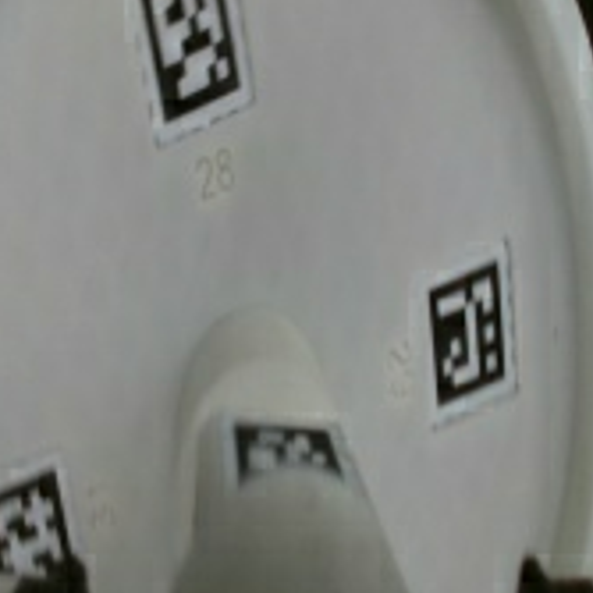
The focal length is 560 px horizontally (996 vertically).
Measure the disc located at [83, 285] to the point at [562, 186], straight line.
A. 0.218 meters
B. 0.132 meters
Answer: B.
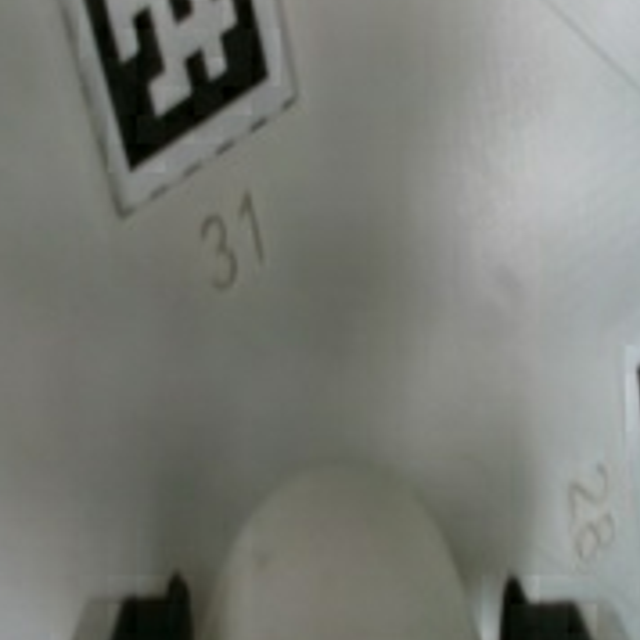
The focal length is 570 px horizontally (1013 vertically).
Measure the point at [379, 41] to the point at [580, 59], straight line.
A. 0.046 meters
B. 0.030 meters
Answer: A.
